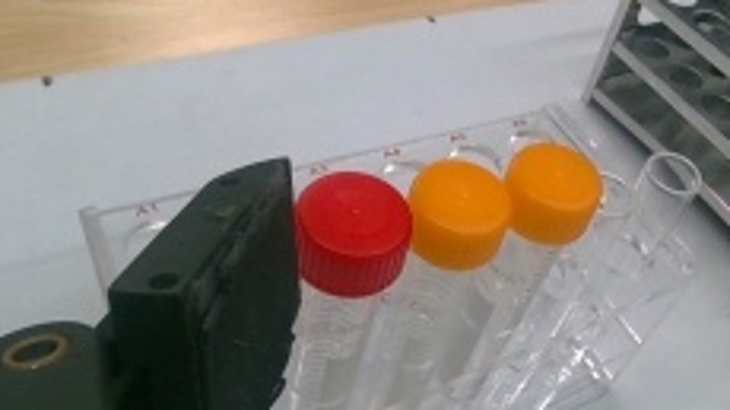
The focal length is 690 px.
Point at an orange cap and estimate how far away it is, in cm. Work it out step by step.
Location: (458, 192)
Opposite edges: (460, 163), (460, 268)
Size in the image = 268 - 163 = 105 px
Real size ≈ 2.1 cm
Depth = focal length · real size / size in the image = 690 · 2.1 / 105 = 13.8 cm
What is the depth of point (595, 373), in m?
0.256
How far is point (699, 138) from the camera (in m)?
0.322
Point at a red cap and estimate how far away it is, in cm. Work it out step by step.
Location: (353, 220)
Opposite edges: (353, 173), (353, 297)
Size in the image = 297 - 173 = 124 px
Real size ≈ 2.2 cm
Depth = focal length · real size / size in the image = 690 · 2.2 / 124 = 12.2 cm
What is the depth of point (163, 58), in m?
0.361
